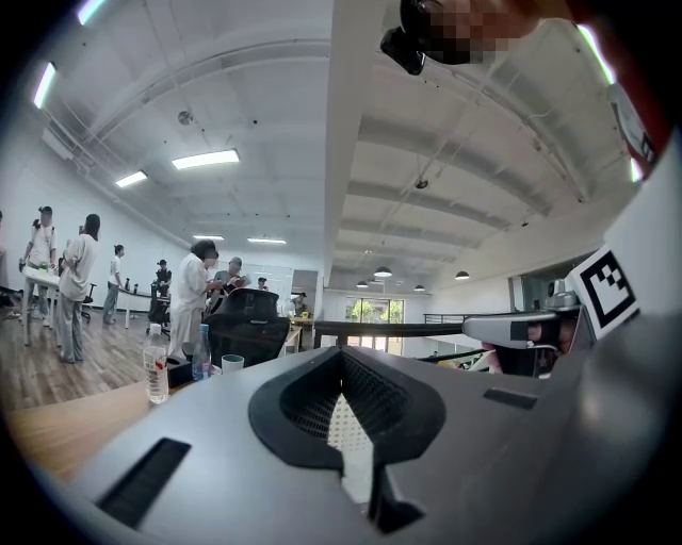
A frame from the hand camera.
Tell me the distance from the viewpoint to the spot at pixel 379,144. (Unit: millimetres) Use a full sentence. The camera sees the spot at pixel 379,144 at a depth of 2015 mm.
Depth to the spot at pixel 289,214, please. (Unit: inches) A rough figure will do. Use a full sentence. From the lens, the spot at pixel 289,214 is about 176 in away.
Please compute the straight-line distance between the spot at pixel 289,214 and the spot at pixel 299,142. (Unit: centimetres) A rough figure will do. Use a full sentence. Between the spot at pixel 289,214 and the spot at pixel 299,142, the distance is 241 cm.
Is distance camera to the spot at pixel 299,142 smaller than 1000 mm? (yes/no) No.
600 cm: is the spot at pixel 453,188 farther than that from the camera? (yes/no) No.
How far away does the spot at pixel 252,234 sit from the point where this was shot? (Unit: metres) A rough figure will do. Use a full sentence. The distance from the camera to the spot at pixel 252,234 is 5.41 m.
